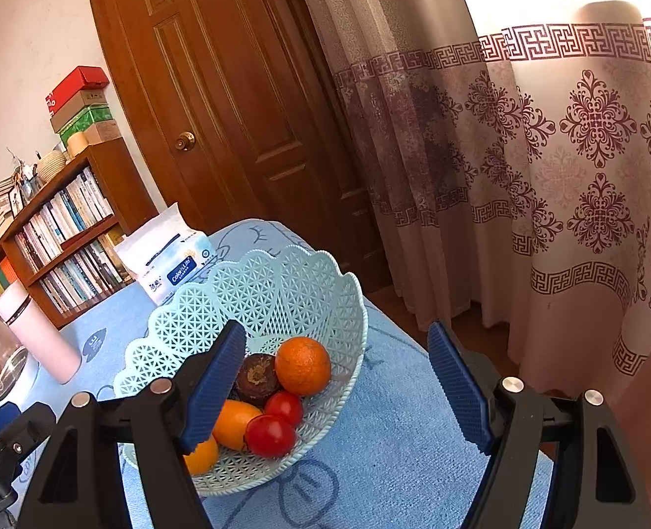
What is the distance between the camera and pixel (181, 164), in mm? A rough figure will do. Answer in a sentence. The distance from the camera to pixel (181, 164) is 1032 mm.
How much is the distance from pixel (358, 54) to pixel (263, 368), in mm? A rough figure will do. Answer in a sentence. The direct distance between pixel (358, 54) and pixel (263, 368) works out to 699 mm.
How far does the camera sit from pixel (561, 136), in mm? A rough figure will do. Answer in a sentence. Pixel (561, 136) sits 295 mm from the camera.
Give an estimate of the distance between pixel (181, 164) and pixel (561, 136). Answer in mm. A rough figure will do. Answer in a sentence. The real-world distance between pixel (181, 164) and pixel (561, 136) is approximately 1169 mm.
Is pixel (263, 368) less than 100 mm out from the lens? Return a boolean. false
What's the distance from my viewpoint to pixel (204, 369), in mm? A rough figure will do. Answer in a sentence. From the look of it, pixel (204, 369) is 82 mm from the camera.
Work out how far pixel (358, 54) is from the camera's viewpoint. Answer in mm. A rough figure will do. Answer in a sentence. The distance between the lens and pixel (358, 54) is 592 mm.
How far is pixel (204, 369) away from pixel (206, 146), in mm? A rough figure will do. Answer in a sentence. The distance of pixel (204, 369) from pixel (206, 146) is about 1121 mm.
